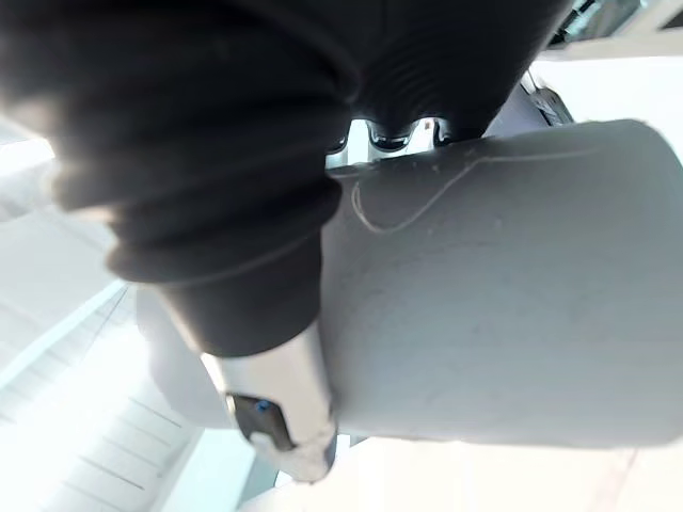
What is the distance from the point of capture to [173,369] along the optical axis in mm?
98

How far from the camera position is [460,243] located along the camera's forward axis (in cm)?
7.6

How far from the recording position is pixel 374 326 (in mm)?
81

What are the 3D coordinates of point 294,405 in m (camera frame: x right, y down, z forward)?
(-0.009, 0.032, 0.074)

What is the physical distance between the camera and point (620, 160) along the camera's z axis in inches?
2.69

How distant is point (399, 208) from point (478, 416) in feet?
0.178

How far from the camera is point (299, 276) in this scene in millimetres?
63

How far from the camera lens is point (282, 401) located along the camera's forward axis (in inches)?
2.87

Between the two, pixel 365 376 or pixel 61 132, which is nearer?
pixel 61 132

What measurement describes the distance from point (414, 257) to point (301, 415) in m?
0.046

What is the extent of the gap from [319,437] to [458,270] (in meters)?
0.053

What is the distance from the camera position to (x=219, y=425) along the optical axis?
95 mm

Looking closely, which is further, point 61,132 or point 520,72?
point 520,72

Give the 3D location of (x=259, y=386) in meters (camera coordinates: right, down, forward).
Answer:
(-0.016, 0.026, 0.070)

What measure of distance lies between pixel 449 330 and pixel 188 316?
0.057 m

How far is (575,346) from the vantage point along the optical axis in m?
0.070

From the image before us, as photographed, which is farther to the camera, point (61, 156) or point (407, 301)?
point (407, 301)

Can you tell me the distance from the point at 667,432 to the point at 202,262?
10.6 cm

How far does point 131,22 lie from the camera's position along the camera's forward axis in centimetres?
3.7

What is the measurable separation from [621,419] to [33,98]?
12.1 cm

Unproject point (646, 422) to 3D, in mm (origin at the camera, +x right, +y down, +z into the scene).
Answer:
(70, 35, 72)
